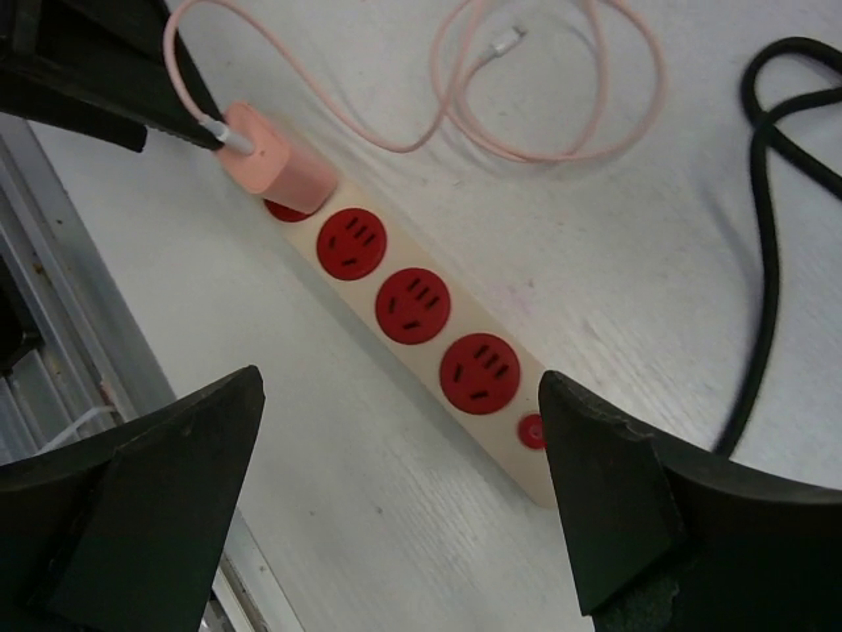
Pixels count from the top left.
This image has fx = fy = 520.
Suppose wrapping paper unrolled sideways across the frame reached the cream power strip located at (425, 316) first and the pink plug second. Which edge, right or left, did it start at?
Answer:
right
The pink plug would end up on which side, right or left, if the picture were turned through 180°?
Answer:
right
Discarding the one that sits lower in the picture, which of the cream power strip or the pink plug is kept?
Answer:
the pink plug
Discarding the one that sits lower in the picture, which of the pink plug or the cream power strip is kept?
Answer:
the pink plug
